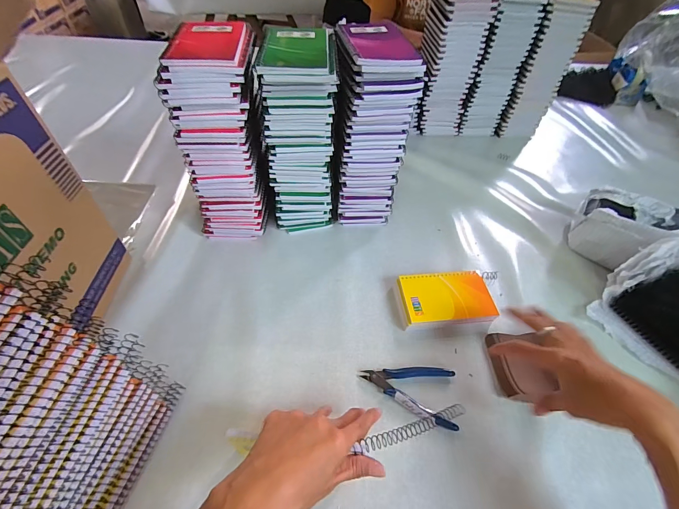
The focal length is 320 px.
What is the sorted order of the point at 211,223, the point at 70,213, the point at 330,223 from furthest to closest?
1. the point at 330,223
2. the point at 211,223
3. the point at 70,213

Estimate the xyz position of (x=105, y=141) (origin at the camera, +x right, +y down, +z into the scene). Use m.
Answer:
(-0.542, -0.262, 0.749)

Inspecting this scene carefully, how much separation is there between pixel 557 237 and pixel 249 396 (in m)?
0.582

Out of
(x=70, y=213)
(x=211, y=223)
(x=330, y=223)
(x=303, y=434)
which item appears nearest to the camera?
(x=303, y=434)

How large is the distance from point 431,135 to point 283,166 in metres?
0.478

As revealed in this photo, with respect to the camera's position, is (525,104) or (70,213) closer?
(70,213)

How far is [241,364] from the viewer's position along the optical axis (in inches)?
16.67

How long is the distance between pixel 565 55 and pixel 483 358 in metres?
0.666

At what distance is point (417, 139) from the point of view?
2.607 feet

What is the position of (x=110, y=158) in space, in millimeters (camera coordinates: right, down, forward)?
(-536, -225, 755)

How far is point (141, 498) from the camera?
32.7 centimetres

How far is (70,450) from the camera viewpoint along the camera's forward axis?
26.9 centimetres

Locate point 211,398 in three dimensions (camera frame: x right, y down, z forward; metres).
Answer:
(-0.154, 0.173, 0.389)

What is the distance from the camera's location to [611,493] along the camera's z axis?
1.147 ft

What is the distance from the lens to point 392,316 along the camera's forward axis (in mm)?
478

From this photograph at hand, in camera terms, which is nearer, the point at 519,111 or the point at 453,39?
the point at 453,39

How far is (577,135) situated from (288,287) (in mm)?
832

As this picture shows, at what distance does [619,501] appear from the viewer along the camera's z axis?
1.129 feet

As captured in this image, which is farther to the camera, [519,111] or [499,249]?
[519,111]

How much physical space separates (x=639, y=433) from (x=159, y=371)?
1.520ft

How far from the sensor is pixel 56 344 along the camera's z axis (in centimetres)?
25.2

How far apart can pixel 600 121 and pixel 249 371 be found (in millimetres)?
1087

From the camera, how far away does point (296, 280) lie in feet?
1.696
